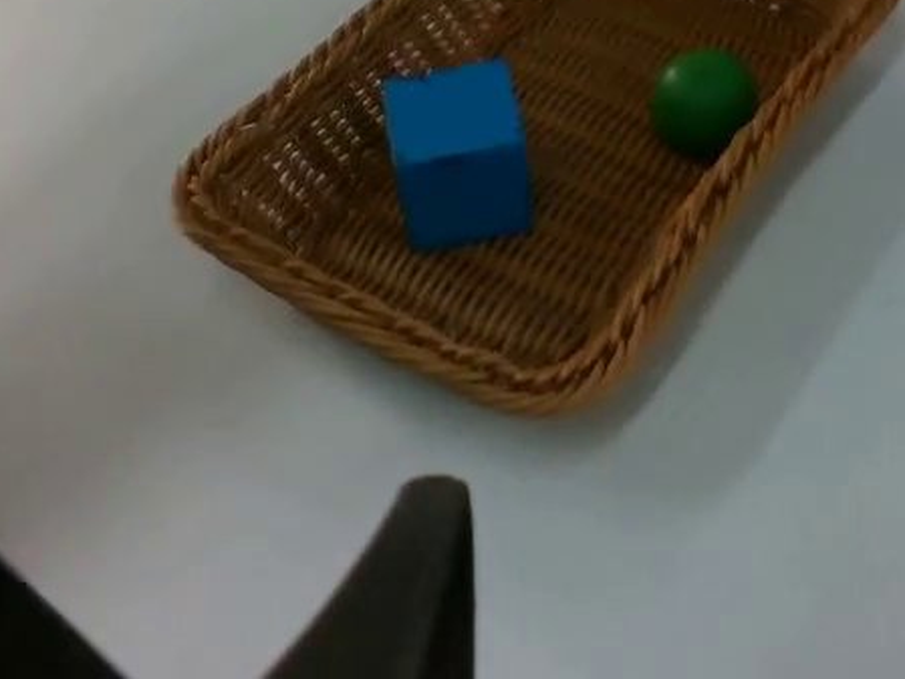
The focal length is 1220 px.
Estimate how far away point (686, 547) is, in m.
0.414
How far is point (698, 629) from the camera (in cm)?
39.5
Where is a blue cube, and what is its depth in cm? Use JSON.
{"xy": [452, 119], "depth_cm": 46.6}
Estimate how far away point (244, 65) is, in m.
0.600
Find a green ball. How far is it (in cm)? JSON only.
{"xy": [708, 93], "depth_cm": 49.4}
